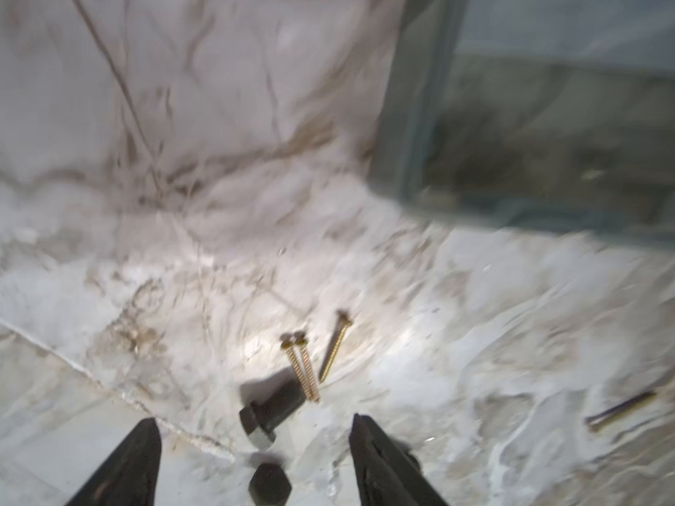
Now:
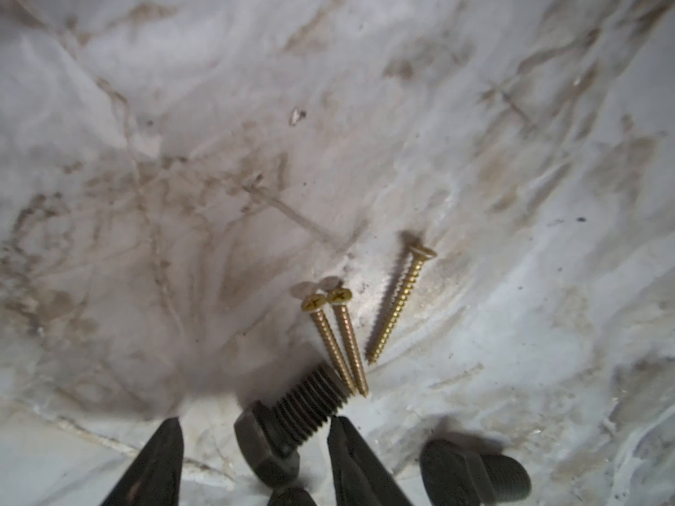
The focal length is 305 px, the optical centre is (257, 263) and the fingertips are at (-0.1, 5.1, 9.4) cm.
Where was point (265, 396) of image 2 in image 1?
[257, 398]
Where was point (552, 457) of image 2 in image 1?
[444, 459]
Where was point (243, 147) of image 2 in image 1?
[254, 264]
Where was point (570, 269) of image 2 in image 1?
[434, 337]
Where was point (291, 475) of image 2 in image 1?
[272, 455]
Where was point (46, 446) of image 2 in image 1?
[124, 420]
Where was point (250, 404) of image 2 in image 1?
[249, 403]
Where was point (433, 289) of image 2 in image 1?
[355, 342]
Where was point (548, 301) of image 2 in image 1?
[424, 354]
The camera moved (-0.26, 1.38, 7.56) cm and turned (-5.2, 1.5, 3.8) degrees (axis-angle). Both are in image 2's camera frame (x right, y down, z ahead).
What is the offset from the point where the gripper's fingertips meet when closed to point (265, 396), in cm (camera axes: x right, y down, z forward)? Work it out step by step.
Same point in image 1: (257, 398)
Lens distortion: small, but non-square pixels can throw off triangulation
Estimated depth ≈ 10.3 cm
Right of the camera ≈ 0.2 cm
Down from the camera ≈ 4.2 cm
Offset = (right, down, depth) - fingertips = (0.2, 4.2, 10.3) - (-0.1, 5.1, 9.4) = (0.3, -0.9, 0.9) cm
Is that point where the fingertips would close? maybe
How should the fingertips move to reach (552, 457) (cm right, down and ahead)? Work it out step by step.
Same point in image 1: (444, 459)
Lens distortion: small
Without the rotation = (444, 459) rotated by (5.2, -1.5, -3.8) degrees = (435, 408)
Disparity in x = 435 - 552 = -117 px
Pixels from centre = 435 - 257 = 178 px
Depth = (focal length * move right - pixels from centre * move ahead) / disparity = (305 * (-0.26) - 178 * 7.56) / (-117) = (-79.3 - 1345.68) / (-117) = -1424.98 / (-117) = 12.2 cm
Right of the camera ≈ 11.9 cm
Down from the camera ≈ 7.3 cm
Offset = (right, down, depth) - fingertips = (11.9, 7.3, 12.2) - (-0.1, 5.1, 9.4) = (12.0, 2.2, 2.8) cm
Is that point where the fingertips would close? no
